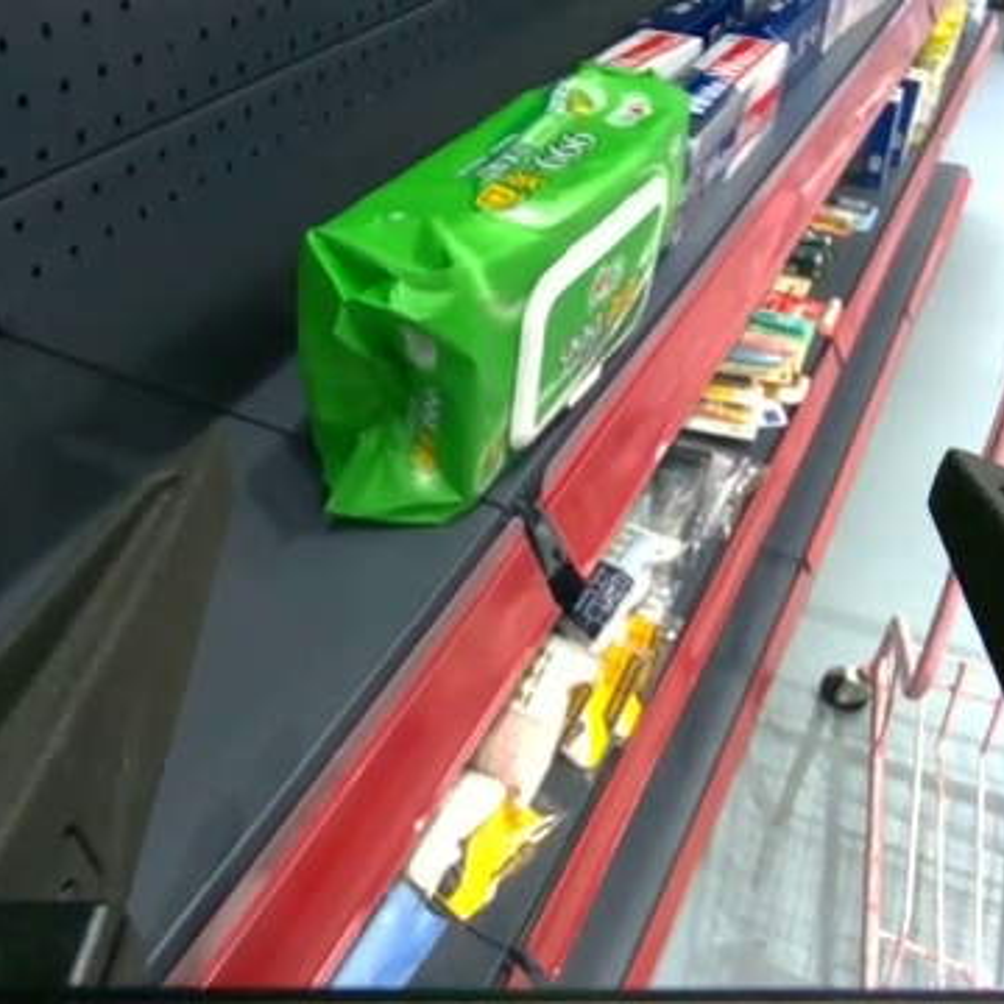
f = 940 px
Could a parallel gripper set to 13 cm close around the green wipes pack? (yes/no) Yes
